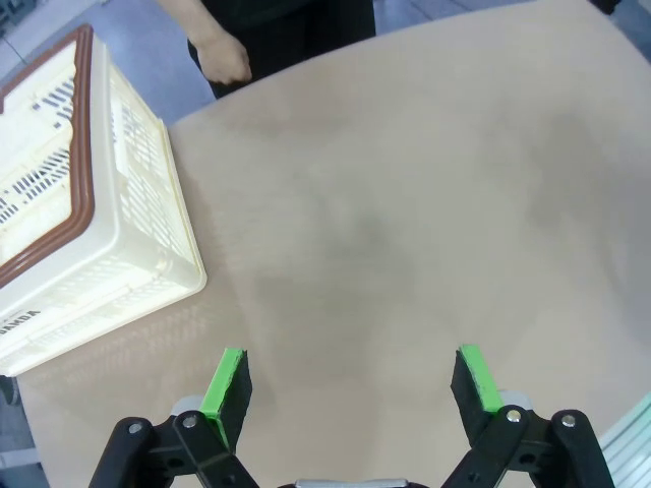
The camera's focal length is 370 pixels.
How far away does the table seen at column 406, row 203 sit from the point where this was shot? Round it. It's 39 centimeters away.
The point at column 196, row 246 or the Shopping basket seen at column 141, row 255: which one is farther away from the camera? The point at column 196, row 246, I'd say.
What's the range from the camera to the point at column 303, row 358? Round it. About 36 centimeters.
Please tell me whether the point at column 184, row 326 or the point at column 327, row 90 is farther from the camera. The farther one is the point at column 327, row 90.
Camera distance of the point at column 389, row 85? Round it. About 44 centimeters from the camera.
